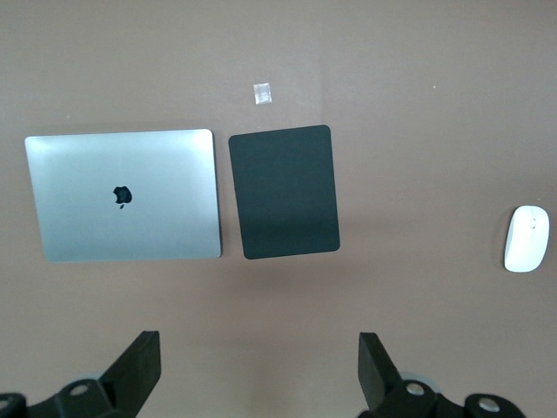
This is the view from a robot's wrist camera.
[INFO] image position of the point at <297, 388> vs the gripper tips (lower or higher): lower
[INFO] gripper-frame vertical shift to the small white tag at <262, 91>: up: 21.9 centimeters
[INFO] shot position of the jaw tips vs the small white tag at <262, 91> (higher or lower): lower
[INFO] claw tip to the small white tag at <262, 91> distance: 43.8 centimeters
